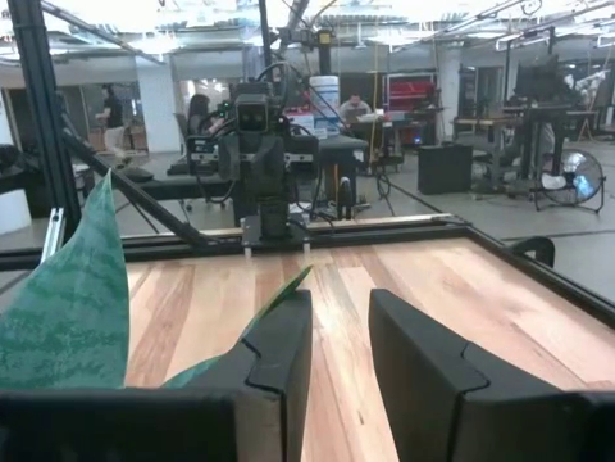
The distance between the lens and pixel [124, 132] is 4409 mm.
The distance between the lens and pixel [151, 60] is 4354 mm.
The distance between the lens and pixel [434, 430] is 67 mm.
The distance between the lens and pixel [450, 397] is 61 mm.
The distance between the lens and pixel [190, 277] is 663 mm.
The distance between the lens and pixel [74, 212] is 715 mm.
